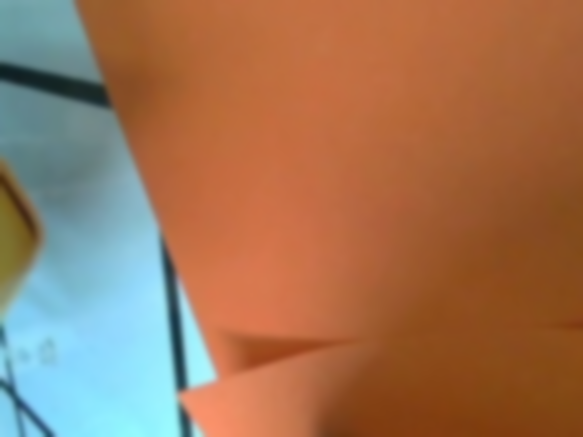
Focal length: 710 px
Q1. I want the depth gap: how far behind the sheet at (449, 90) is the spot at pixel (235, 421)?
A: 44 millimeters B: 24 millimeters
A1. A: 44 millimeters

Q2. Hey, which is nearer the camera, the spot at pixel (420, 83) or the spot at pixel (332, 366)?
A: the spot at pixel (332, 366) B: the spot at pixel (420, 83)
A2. B: the spot at pixel (420, 83)

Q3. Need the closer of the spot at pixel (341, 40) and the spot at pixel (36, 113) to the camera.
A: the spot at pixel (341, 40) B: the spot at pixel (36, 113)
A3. A: the spot at pixel (341, 40)

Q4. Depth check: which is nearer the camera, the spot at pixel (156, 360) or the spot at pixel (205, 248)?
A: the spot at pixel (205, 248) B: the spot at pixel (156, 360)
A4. A: the spot at pixel (205, 248)

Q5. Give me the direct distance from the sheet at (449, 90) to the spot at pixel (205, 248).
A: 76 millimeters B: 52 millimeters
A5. B: 52 millimeters

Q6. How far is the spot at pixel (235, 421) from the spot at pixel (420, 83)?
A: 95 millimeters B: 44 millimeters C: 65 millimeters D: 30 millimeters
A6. C: 65 millimeters

